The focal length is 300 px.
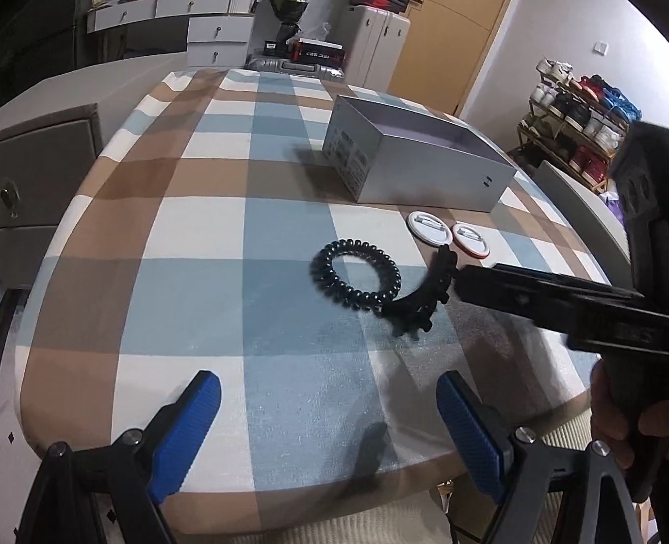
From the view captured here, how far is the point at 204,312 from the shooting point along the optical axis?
0.462ft

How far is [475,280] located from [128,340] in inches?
6.79

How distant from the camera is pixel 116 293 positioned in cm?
13.2

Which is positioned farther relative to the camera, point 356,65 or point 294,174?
point 356,65

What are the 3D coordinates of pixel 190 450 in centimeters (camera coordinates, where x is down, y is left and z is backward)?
(5.6, 4.6, -7.5)

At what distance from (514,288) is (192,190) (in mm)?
218

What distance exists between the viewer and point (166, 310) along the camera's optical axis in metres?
0.135

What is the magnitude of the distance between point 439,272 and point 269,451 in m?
0.150

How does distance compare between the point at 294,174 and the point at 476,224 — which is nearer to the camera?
the point at 294,174

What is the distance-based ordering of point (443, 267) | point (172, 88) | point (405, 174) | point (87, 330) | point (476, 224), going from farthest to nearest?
point (172, 88)
point (476, 224)
point (405, 174)
point (443, 267)
point (87, 330)

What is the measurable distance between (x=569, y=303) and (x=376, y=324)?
0.338 feet

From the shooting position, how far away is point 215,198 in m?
0.202

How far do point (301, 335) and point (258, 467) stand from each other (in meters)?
0.069

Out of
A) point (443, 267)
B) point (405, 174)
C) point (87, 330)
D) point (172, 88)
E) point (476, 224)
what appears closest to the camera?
point (87, 330)

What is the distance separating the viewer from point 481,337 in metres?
0.178

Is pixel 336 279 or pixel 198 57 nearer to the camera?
pixel 336 279

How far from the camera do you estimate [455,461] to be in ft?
0.388

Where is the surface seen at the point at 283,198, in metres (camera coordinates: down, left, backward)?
(-0.056, 0.038, -0.220)

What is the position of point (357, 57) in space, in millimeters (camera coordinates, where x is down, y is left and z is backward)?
(-1177, -129, -1326)

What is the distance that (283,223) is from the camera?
0.200 meters

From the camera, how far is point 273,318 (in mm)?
150

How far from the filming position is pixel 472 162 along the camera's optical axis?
240 mm
